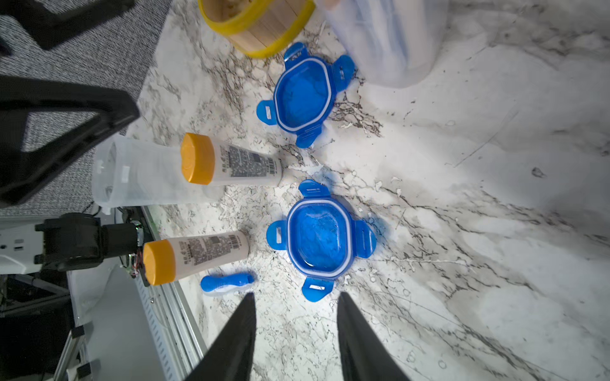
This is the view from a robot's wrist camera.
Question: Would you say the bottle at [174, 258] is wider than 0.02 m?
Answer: yes

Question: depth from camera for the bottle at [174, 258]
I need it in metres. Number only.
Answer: 0.215

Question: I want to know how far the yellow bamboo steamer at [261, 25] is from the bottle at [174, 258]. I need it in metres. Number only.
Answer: 0.259

